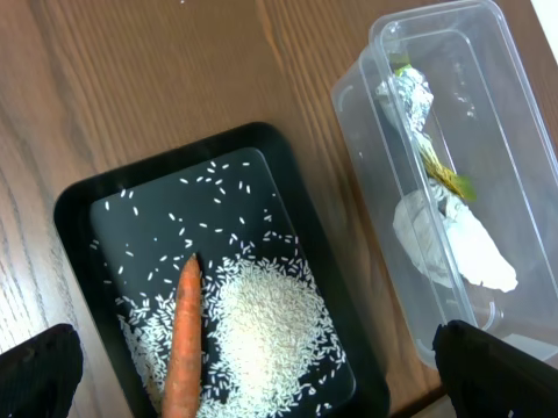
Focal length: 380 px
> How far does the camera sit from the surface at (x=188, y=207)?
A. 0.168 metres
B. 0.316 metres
B. 0.316 metres
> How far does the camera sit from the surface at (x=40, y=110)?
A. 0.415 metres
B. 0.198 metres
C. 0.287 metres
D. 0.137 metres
C. 0.287 metres
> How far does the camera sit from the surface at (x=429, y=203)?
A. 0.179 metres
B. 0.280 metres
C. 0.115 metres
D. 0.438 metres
B. 0.280 metres
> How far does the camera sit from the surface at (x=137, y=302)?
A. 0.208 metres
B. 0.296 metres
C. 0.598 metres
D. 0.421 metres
B. 0.296 metres
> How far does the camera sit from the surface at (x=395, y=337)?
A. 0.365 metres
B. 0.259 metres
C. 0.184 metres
A. 0.365 metres
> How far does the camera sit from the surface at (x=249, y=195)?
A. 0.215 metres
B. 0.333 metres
B. 0.333 metres
